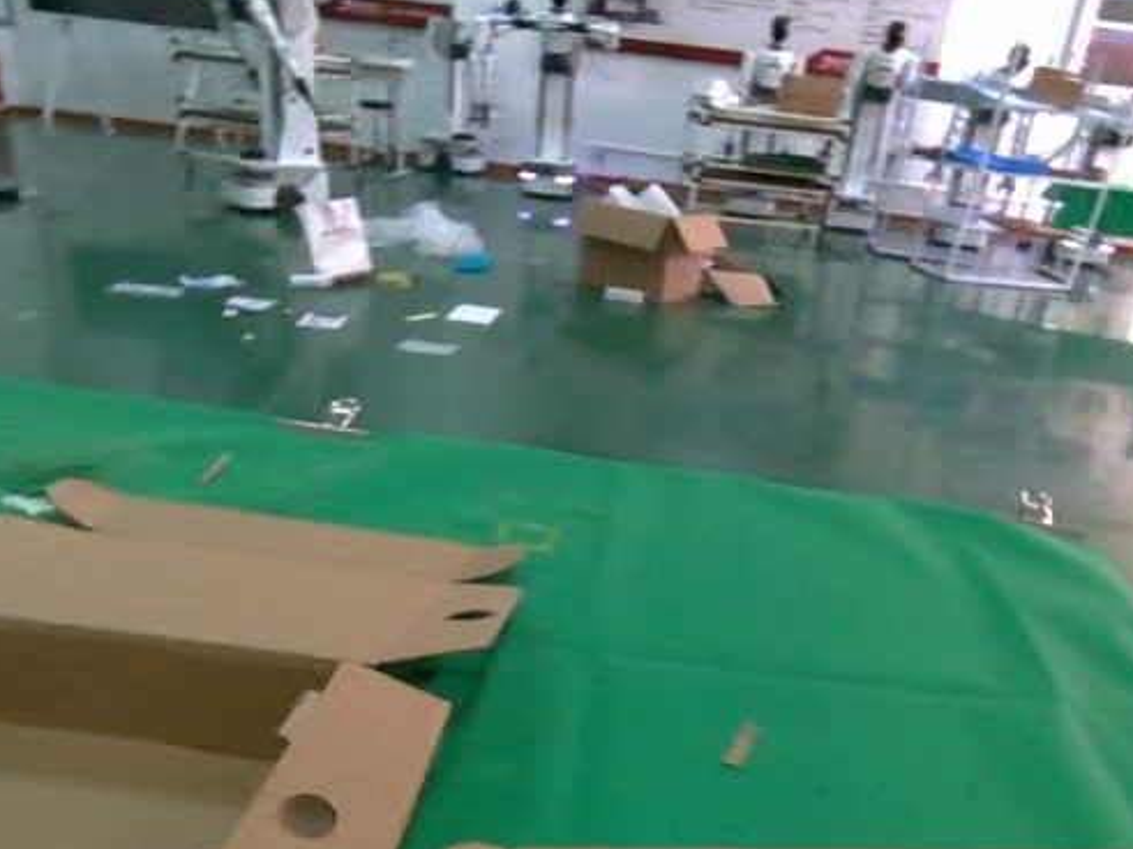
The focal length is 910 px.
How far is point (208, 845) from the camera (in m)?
0.359
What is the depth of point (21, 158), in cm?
501.2
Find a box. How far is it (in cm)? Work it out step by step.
Pixel: (647, 252)
Edge pixels: (582, 244), (705, 263)
Size in pixels = √((705 - 582)² + (263 - 244)²) = 124 px
Real size ≈ 57.6 cm
Distance = focal length × real size / size in pixels = 910 × 57.6 / 124 = 422.7 cm
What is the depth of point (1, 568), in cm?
45.4
